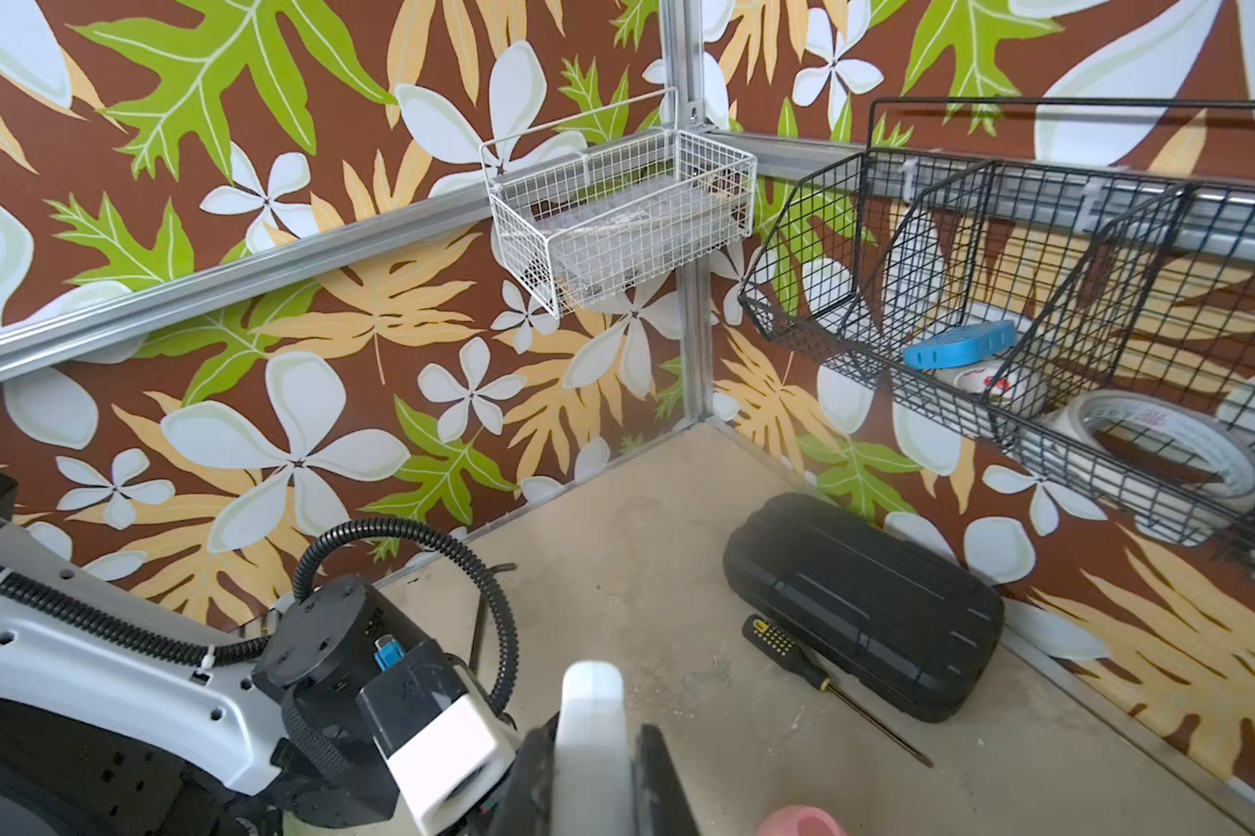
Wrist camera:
- Am I right that the black case is wider than 9 inches?
- no
